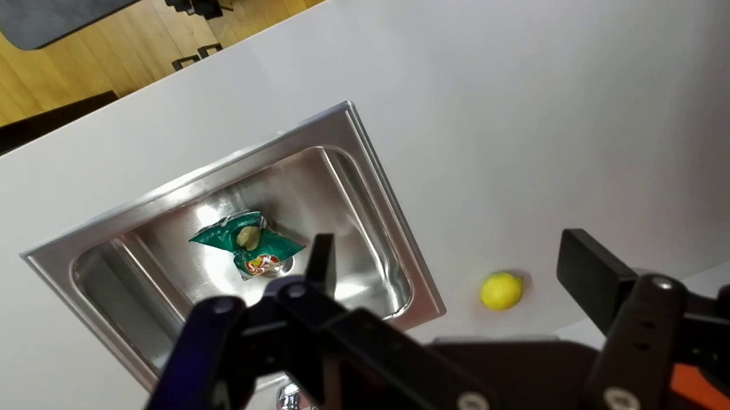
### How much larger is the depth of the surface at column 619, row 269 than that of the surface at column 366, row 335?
0.036 m

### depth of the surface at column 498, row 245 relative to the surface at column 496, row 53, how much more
0.108 m

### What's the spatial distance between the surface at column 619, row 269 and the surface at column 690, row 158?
0.608 m

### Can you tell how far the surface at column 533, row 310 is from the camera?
0.673 m

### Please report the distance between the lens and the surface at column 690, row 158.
0.591 m

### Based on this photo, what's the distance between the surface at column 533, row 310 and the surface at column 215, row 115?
0.558 m

